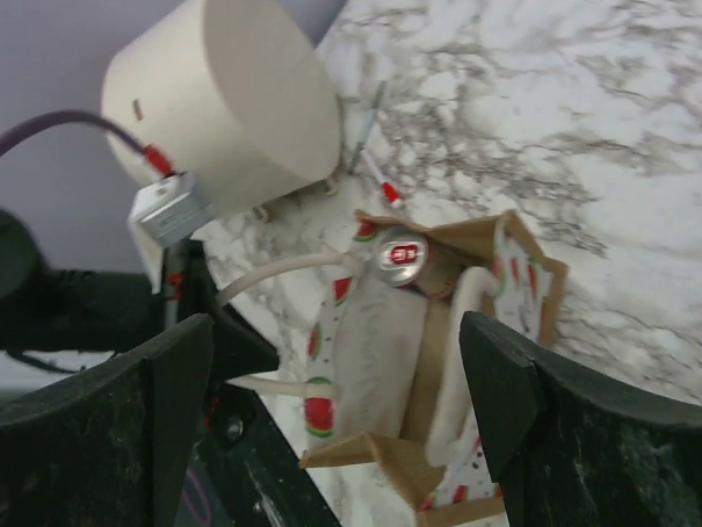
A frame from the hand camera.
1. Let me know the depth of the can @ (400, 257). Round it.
Approx. 0.36 m.
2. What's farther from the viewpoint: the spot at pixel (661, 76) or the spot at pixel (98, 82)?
The spot at pixel (98, 82).
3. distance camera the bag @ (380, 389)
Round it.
Approx. 0.42 m.
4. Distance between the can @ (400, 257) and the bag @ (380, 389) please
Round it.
Approx. 0.13 m.
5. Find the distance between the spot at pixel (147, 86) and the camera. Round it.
Approx. 0.47 m.
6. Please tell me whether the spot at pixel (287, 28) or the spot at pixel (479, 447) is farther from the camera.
The spot at pixel (287, 28).
